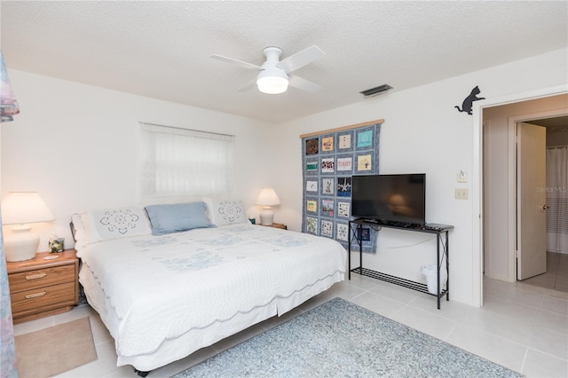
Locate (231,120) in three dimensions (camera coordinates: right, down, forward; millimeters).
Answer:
(-866, -1128, 4422)

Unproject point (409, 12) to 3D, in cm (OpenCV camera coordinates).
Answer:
(84, -118, 181)

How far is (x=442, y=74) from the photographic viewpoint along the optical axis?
2809 mm

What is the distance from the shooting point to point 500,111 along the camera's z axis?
3541mm

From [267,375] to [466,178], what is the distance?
264 cm

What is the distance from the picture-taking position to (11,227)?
2641 millimetres

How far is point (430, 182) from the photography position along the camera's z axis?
311cm

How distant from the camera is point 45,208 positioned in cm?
261

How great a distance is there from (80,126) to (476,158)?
14.1 feet

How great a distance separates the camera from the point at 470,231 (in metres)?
2.81

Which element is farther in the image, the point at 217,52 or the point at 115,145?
the point at 115,145

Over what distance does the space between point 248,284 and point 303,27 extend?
1.92 metres

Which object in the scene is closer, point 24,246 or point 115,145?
point 24,246

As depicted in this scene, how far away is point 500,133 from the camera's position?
11.7ft

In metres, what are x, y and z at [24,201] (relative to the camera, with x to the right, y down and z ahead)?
(-2.41, 0.12, 2.51)

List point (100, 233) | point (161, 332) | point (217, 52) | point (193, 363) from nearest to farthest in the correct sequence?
point (161, 332) → point (193, 363) → point (217, 52) → point (100, 233)

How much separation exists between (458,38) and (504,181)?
2350 millimetres

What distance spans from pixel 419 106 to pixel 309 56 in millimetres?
1886

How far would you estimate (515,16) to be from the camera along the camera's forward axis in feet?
6.07

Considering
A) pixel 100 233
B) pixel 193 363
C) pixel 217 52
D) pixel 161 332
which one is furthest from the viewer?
pixel 100 233

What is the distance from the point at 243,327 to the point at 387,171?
253 centimetres

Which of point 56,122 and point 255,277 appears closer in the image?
point 255,277

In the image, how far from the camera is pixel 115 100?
129 inches
